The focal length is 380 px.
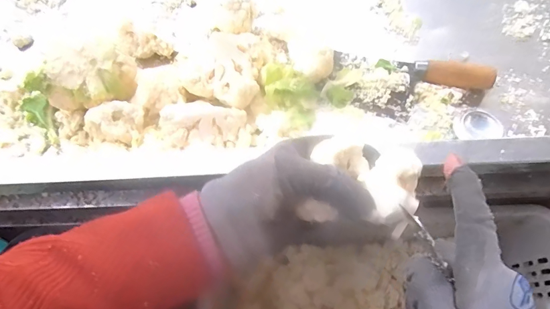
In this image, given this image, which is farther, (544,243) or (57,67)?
(544,243)

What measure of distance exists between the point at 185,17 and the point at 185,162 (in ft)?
0.852

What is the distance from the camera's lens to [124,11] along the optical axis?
575mm

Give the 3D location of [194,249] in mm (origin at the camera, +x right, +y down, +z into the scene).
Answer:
(-55, 65, 259)

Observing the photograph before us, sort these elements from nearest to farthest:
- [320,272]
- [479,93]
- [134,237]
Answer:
[134,237] < [479,93] < [320,272]

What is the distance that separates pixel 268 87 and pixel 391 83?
0.164m

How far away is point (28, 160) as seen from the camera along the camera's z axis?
43.8 cm

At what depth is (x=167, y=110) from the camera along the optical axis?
0.420 meters

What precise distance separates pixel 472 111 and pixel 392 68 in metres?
0.114

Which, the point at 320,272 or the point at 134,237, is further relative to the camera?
the point at 320,272

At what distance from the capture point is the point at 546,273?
0.553 m

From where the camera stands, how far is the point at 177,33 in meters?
0.568

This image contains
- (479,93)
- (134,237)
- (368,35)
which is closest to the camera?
(134,237)

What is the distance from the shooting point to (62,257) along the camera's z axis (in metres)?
0.248

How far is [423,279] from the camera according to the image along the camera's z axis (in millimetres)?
235

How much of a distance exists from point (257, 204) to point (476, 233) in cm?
13.6

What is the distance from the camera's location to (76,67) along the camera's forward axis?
43.6 cm

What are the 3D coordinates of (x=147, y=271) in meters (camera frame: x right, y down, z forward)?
(-0.083, 0.077, 0.249)

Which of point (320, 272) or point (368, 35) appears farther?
point (320, 272)

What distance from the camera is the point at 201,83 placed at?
0.442 m

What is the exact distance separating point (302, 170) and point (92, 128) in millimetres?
292

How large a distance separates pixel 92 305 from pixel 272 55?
14.91 inches

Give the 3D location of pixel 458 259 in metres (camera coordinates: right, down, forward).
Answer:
(0.110, 0.063, 0.224)
